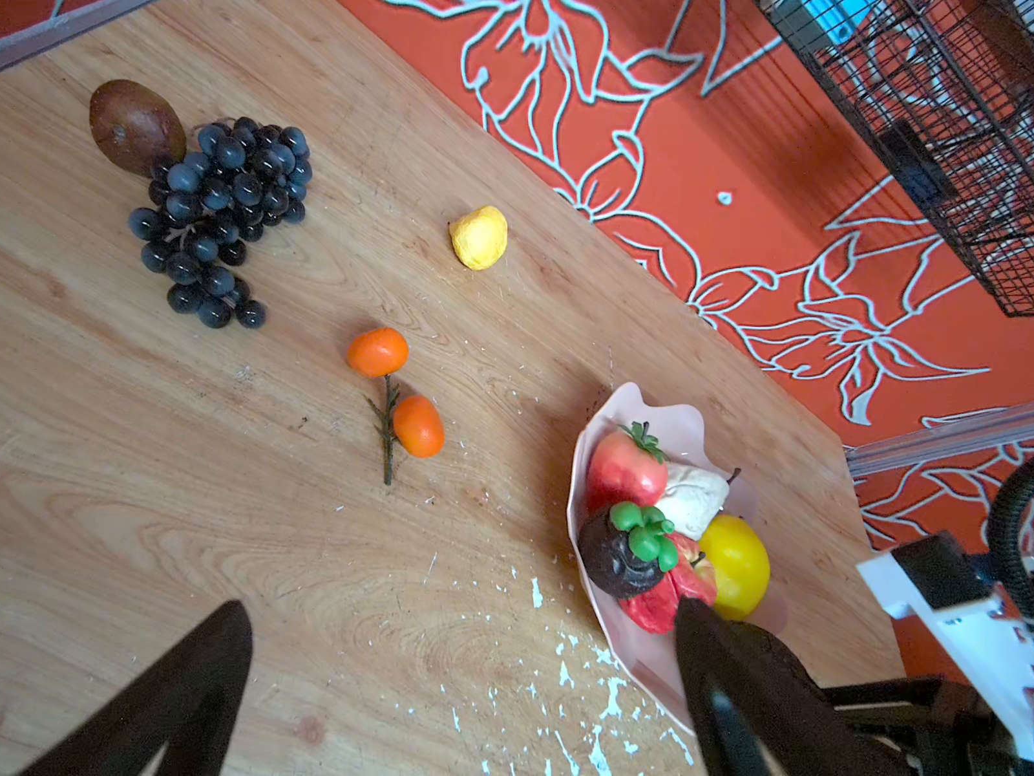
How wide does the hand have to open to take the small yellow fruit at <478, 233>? 53 mm
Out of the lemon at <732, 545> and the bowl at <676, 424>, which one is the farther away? the bowl
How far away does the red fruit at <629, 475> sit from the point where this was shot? 341 mm
